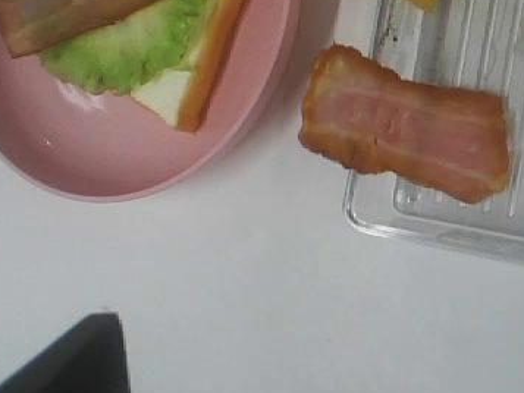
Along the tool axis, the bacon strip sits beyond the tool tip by 18.8 cm.
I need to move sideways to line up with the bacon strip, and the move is 3.5 cm to the right.
